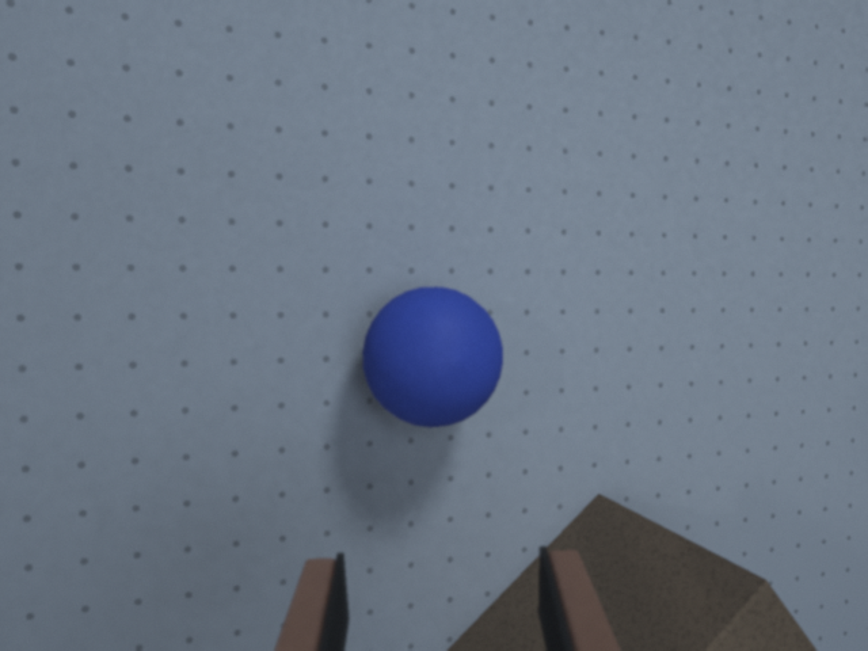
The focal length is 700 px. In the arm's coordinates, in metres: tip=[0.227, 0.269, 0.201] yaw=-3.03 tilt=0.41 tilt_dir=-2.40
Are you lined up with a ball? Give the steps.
Ball: pixel (433, 357)
Spot straight below the gripper: (329, 447)
Offset right in the image ≈ 0.022 m
Offset up in the image ≈ 0.032 m
Image right, in the arm's axes = (cos(yaw), sin(yaw)) = (cos(-3.03), sin(-3.03)) = (-0.994, -0.111)
Image up, in the arm's axes = (-sin(yaw), cos(yaw)) = (0.111, -0.994)
Move = offset right * image right + offset up * image up = 0.022 * (-0.994, -0.111) + 0.032 * (0.111, -0.994) = (-0.018, -0.034) m
New position = tip + move = (0.227, 0.269) + (-0.018, -0.034) = (0.209, 0.235) m
Length of the move = sqrt((-0.018)^2 + (-0.034)^2) = 0.038 m
Lined up (within 0.02 m)? 0.038 >= 0.02, so no
